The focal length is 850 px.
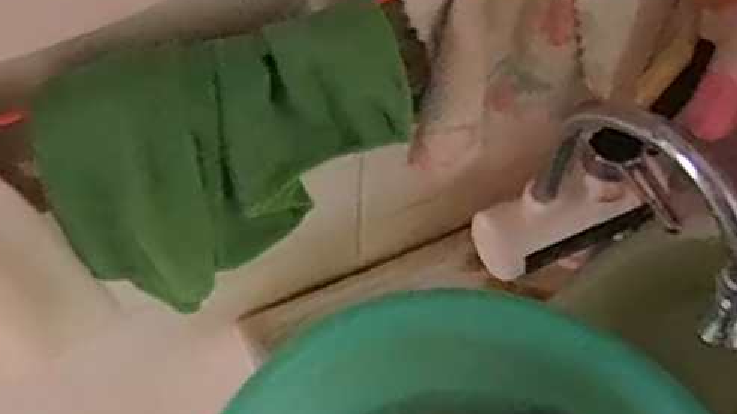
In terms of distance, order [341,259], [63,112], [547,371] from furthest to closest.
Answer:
1. [341,259]
2. [547,371]
3. [63,112]

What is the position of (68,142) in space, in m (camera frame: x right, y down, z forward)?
(-0.139, -0.030, 0.386)

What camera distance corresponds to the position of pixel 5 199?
1.257 ft

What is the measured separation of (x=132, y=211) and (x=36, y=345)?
7.6 centimetres

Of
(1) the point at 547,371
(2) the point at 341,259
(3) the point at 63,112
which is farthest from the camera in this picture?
(2) the point at 341,259

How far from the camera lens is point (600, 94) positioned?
1.722 feet

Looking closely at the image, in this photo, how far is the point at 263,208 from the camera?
43.7 centimetres

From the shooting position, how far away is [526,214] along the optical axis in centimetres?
64.7

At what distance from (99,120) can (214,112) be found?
5.2cm

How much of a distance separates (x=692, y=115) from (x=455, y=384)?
26.9 centimetres

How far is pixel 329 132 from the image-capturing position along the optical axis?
44.1 cm

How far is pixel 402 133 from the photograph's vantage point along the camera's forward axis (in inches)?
17.44

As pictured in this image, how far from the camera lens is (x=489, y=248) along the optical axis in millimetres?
670

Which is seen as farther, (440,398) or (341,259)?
(341,259)

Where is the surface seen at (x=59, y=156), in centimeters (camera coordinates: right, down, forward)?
(-14.4, -2.4, 38.9)

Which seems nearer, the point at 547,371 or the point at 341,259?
the point at 547,371

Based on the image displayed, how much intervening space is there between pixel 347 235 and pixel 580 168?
7.55 inches

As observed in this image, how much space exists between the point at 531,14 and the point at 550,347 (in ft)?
0.827

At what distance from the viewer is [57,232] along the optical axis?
414 mm

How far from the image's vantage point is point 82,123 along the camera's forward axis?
382 mm

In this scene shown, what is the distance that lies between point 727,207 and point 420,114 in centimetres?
17.7

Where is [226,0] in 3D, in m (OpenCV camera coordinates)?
(-0.066, -0.096, 0.387)
